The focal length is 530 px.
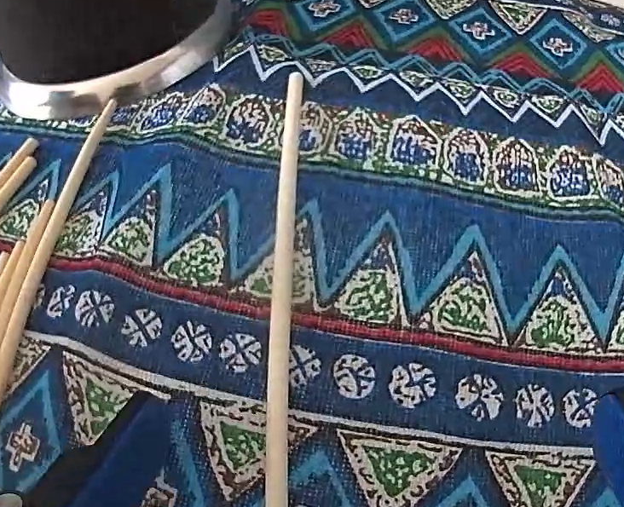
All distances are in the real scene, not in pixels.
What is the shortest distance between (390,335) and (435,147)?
70mm

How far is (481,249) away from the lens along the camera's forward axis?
0.145 m

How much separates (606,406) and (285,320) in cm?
7.8

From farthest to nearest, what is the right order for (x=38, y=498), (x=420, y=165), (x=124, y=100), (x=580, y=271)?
(x=124, y=100), (x=420, y=165), (x=580, y=271), (x=38, y=498)

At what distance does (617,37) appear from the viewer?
21.4cm

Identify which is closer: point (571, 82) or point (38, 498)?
point (38, 498)

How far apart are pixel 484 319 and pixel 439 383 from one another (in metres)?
0.022

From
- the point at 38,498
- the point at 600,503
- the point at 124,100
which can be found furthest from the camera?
the point at 124,100

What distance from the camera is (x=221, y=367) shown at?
0.128 m

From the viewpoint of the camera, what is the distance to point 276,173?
0.164 metres

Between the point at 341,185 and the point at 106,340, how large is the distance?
8.3cm

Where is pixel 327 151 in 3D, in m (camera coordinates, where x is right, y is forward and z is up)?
(0.005, 0.169, 0.033)

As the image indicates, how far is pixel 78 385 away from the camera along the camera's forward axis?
12.4 cm

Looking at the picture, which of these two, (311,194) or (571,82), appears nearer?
(311,194)

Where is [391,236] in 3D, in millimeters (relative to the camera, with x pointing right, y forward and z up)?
(23, 148, 5)

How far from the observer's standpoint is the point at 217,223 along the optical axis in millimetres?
154

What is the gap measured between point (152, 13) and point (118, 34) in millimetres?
15

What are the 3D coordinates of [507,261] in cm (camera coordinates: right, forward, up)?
(5.6, 14.3, -0.2)

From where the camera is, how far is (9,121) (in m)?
0.188

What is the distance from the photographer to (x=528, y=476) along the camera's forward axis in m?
0.109

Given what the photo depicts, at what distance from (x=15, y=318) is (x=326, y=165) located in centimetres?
10.6

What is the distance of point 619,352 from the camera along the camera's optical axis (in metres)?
0.123
